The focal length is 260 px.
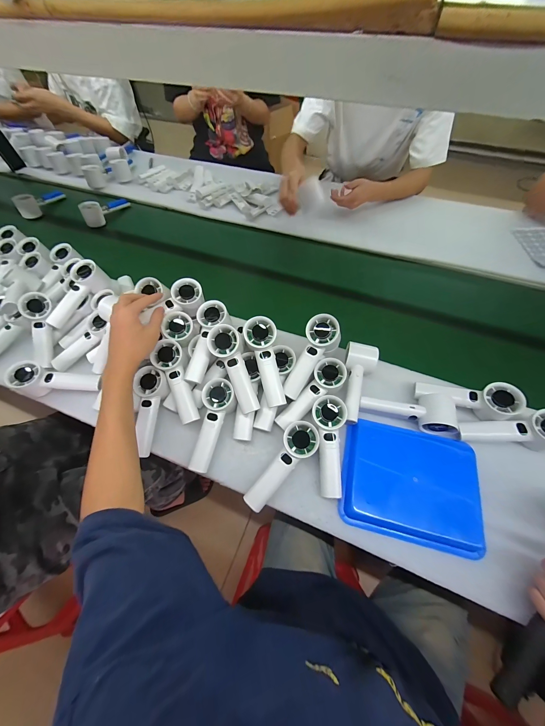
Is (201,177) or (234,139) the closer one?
(201,177)

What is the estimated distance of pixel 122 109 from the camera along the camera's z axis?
3.840 feet

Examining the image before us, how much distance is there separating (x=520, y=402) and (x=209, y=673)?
54.4 centimetres

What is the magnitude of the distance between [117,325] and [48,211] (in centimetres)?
87.1

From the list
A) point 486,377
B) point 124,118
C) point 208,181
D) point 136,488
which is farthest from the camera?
point 124,118

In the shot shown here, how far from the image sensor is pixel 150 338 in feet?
1.468

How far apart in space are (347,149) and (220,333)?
898 millimetres

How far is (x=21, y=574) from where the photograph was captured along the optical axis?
52.2cm

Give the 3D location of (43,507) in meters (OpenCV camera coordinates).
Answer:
(-0.485, 0.306, 0.556)

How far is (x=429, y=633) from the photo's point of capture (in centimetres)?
46.7

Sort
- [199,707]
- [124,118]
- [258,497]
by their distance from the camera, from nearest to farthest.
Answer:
1. [199,707]
2. [258,497]
3. [124,118]

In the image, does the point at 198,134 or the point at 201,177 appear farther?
the point at 198,134

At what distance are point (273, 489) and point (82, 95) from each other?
179.4cm

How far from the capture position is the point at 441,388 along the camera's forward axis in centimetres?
47.2

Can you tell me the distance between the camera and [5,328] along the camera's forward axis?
1.898 ft

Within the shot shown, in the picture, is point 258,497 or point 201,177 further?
point 201,177

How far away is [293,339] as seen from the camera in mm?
594

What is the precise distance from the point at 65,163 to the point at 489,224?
1461mm

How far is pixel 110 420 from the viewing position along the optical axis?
1.202 feet

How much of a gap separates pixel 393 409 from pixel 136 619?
1.417 ft

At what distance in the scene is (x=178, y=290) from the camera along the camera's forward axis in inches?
20.02

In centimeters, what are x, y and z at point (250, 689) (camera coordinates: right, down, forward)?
(-1.7, 26.3, 21.2)

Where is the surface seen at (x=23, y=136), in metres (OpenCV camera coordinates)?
(-0.955, -0.871, 1.008)
